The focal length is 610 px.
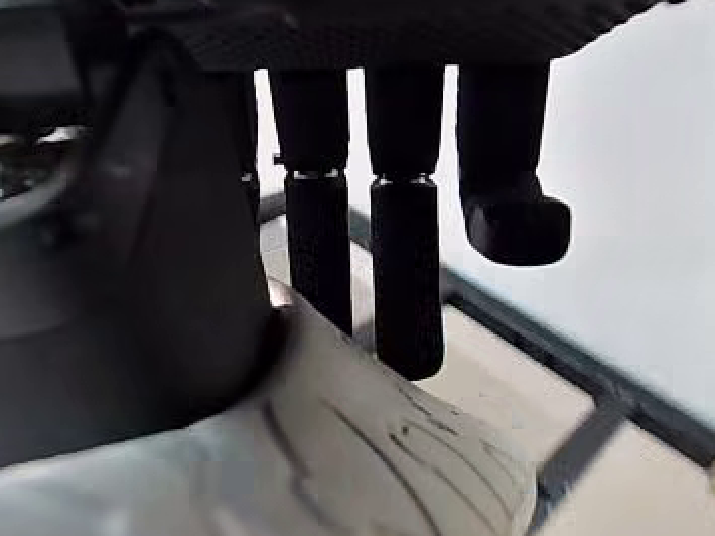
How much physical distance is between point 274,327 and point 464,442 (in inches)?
1.32

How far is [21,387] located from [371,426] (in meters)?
0.045

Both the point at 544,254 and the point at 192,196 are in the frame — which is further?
the point at 544,254

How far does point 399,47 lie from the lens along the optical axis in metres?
0.076

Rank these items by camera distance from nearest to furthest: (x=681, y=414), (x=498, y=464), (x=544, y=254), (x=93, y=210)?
(x=93, y=210) → (x=498, y=464) → (x=544, y=254) → (x=681, y=414)

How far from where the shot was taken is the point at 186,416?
0.064 meters

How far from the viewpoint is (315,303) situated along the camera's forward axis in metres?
0.136

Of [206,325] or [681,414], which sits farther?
[681,414]

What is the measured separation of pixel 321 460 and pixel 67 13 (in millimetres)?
56

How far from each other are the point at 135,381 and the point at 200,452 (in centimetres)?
1.1

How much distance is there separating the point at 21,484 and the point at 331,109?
8.4cm

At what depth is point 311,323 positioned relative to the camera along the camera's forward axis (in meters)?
0.090

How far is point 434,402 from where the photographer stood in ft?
0.327

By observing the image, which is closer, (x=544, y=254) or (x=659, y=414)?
(x=544, y=254)

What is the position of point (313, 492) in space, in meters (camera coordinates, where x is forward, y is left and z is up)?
(0.072, 0.005, -0.026)

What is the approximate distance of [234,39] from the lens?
0.235ft

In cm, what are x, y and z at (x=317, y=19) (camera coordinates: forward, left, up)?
(6.1, 0.4, 2.6)

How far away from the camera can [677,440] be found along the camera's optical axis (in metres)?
0.461

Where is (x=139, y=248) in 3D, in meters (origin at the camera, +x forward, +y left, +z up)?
(0.052, 0.019, 0.002)

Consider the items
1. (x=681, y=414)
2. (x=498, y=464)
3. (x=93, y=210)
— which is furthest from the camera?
(x=681, y=414)

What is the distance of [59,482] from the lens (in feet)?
0.181

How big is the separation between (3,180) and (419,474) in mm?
62

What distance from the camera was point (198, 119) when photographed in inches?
2.34
